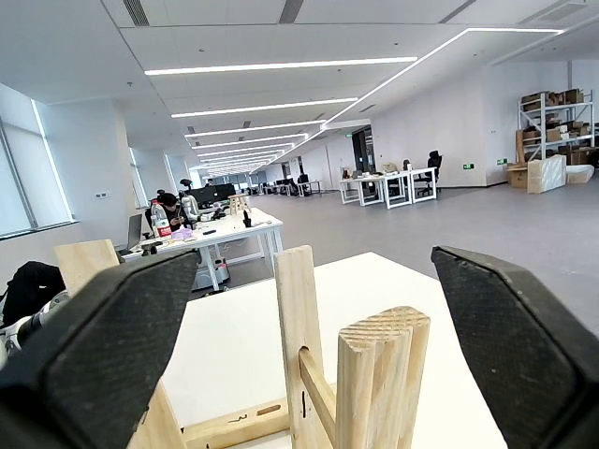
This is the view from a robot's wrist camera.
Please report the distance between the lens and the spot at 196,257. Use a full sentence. Relative to the camera, the spot at 196,257 sits at a depth of 9.6 cm.
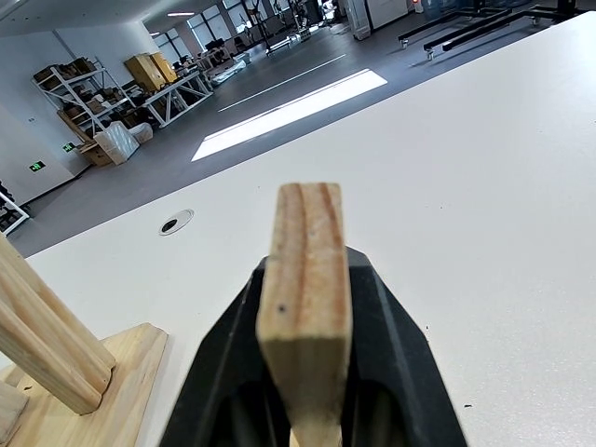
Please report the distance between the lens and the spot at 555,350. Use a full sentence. Relative to the camera, the spot at 555,350 sits at a depth of 14.7 cm.
